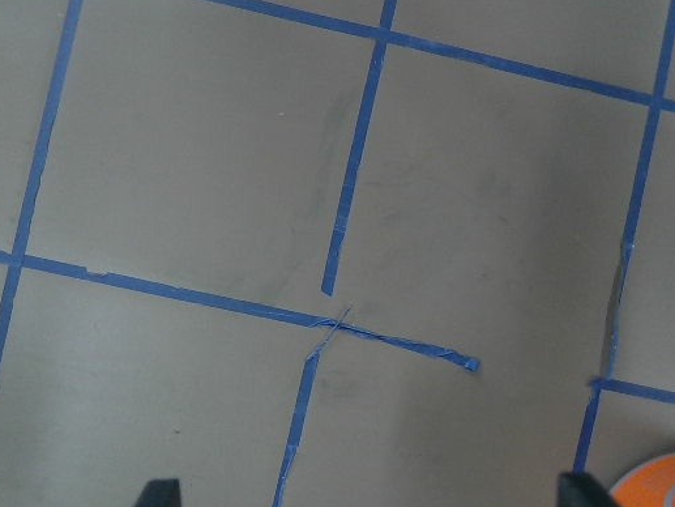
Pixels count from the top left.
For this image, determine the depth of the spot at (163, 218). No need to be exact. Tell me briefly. From the lens, the spot at (163, 218) is about 19 in away.
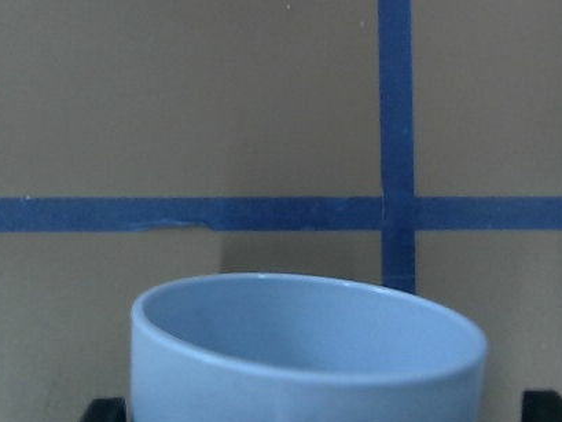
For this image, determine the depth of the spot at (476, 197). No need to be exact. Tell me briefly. From the lens, the spot at (476, 197) is about 7 in away.
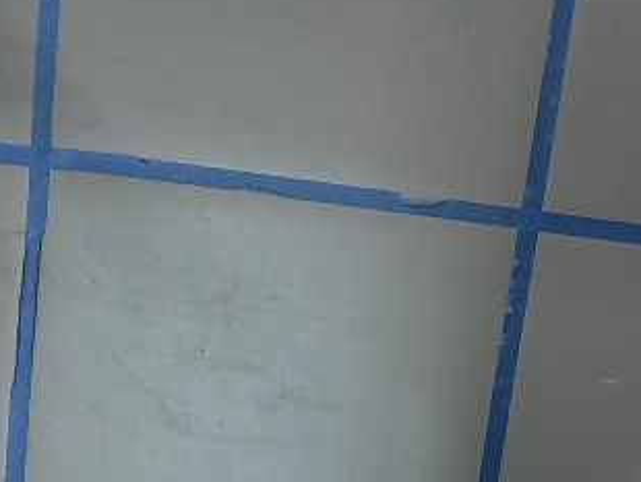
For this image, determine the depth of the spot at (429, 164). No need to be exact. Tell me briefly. From the lens, the spot at (429, 164) is about 18 in away.
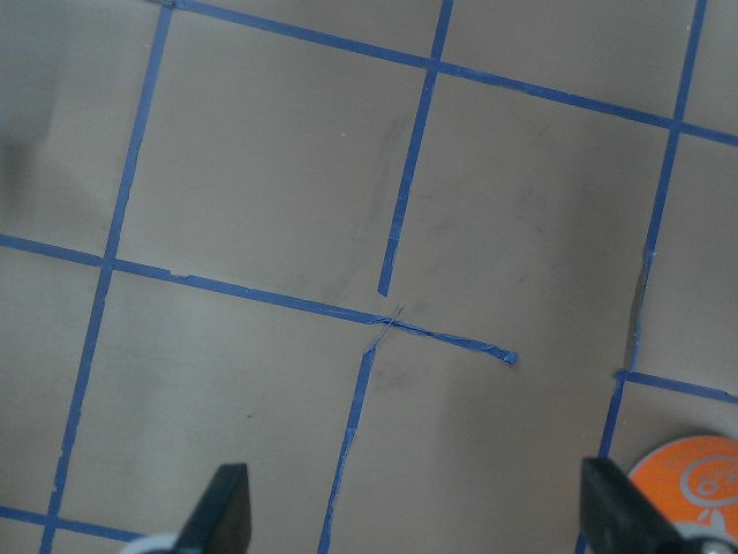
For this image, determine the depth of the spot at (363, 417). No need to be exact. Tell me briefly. From the lens, the spot at (363, 417) is about 19 in away.
